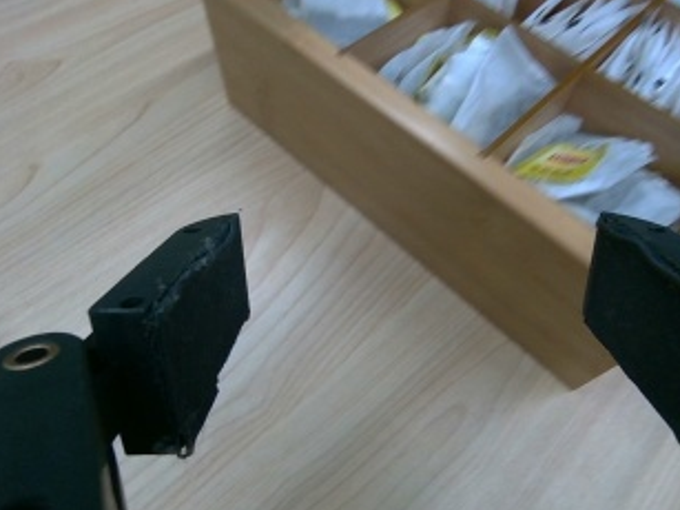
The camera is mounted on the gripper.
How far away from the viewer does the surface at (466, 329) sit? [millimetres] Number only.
206
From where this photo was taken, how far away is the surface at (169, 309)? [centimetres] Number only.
7.5
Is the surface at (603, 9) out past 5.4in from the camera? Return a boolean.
true
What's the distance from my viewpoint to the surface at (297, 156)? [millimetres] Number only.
249
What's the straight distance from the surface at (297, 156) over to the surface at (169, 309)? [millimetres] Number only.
184
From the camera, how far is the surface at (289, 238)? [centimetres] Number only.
23.0
